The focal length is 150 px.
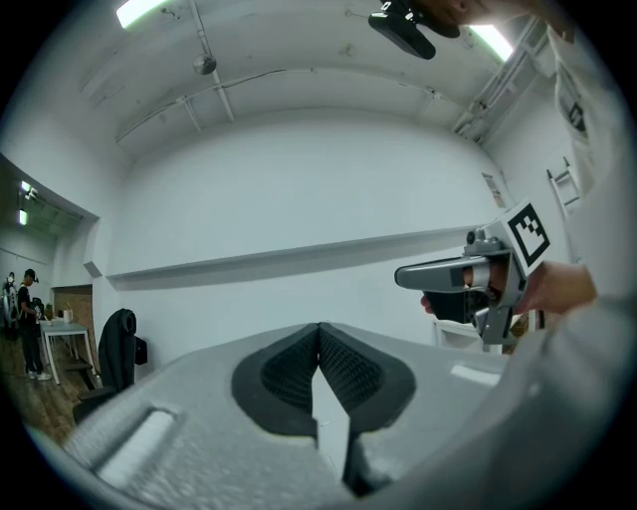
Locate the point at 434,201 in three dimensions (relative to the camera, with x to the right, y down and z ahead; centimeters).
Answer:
(103.2, -44.4, 109.2)

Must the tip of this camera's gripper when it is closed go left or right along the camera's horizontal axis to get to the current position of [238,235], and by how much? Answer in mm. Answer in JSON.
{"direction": "left", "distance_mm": 542}

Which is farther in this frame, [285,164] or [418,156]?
[418,156]

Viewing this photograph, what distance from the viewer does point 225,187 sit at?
1.027 m

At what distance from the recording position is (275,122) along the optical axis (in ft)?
4.071

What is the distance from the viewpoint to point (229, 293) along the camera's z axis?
99.6 centimetres

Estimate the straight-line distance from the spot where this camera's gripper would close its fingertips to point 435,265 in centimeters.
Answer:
13.4

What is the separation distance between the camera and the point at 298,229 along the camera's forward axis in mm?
965

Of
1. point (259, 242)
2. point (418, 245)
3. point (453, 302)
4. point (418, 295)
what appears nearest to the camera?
point (453, 302)

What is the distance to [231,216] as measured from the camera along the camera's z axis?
96.9 cm

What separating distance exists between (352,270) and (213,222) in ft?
3.546

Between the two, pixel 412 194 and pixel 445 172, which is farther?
pixel 445 172

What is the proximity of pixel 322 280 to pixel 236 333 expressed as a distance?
74.0 cm

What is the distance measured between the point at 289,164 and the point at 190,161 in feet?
3.487

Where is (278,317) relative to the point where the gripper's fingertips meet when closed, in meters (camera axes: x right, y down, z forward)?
(-0.281, 0.400, 0.861)

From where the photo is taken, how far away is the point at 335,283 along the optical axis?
104.7 centimetres

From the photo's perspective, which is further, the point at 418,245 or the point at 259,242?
the point at 418,245

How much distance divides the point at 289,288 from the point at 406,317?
91.2 cm

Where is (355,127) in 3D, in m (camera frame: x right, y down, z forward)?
(0.396, -1.296, 1.264)

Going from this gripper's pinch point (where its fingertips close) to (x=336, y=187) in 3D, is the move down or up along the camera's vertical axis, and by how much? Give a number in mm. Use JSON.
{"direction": "up", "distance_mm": 530}

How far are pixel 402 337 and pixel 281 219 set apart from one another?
1.235 m

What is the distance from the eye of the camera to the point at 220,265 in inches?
41.13

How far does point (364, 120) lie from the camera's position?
1.312 meters

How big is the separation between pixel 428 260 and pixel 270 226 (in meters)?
1.301

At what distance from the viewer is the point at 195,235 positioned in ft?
3.036

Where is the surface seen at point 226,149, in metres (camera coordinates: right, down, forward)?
(-0.865, -0.969, 1.130)

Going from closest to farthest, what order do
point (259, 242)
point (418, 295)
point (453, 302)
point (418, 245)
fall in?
point (453, 302) < point (259, 242) < point (418, 295) < point (418, 245)
